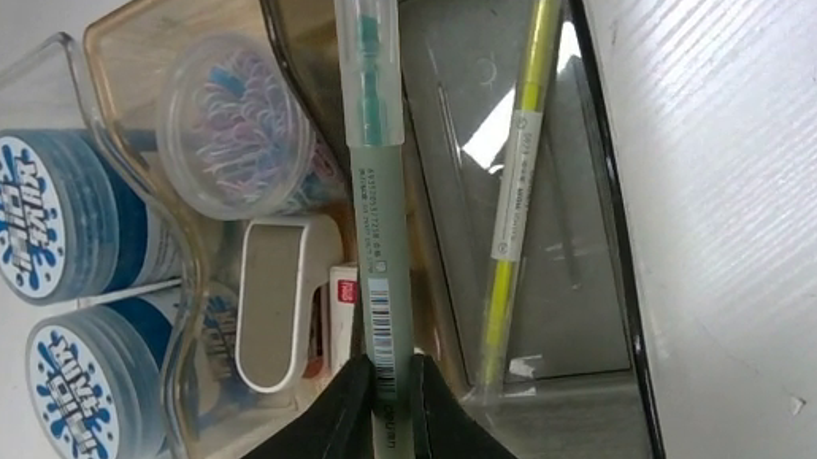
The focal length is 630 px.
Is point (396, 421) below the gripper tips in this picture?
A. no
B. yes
B
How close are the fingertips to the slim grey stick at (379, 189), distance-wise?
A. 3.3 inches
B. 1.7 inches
B
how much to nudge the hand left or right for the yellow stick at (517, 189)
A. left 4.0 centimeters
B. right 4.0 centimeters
B
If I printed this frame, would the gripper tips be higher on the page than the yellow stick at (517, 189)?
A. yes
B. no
B
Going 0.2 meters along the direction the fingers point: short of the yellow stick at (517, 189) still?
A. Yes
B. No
B
